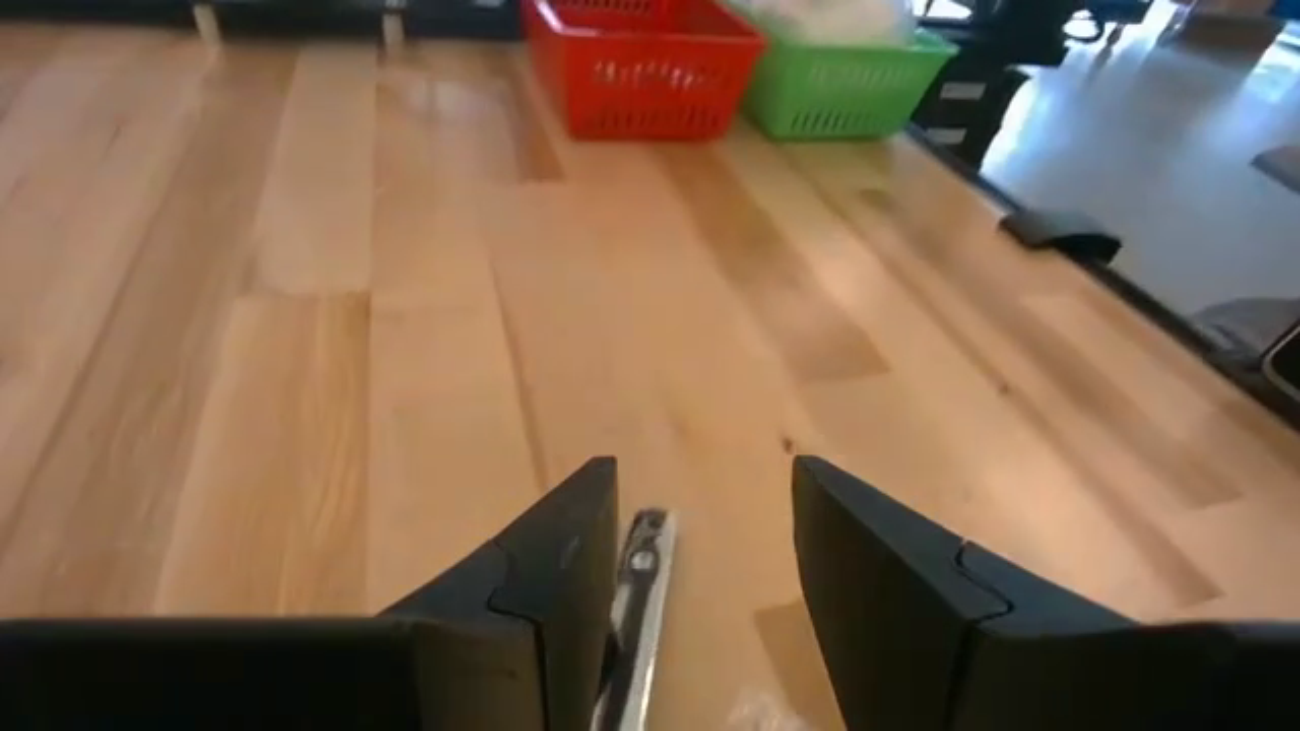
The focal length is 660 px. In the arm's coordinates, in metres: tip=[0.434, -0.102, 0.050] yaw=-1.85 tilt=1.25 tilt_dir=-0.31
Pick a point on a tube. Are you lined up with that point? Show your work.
Tube: at (638, 589)
Spot straight below the gripper: (672, 667)
Gap right in the picture ≈ -0.009 m
Gap up in the picture ≈ 0.014 m
Picture right, in the arm's axes = (cos(yaw), sin(yaw)) = (cos(-1.85), sin(-1.85)) = (-0.276, -0.961)
Picture up, in the arm's axes = (-sin(yaw), cos(yaw)) = (0.961, -0.276)
Move = gap right × picture right + gap up × picture up = -0.009 × (-0.276, -0.961) + 0.014 × (0.961, -0.276) = (0.016, 0.005) m
Goal = tip + move = (0.434, -0.102) + (0.016, 0.005) = (0.450, -0.097) m
Length of the move = √(0.016² + 0.005²) = 0.017 m
Lined up (within 0.02 m)? 0.017 < 0.02, so yes
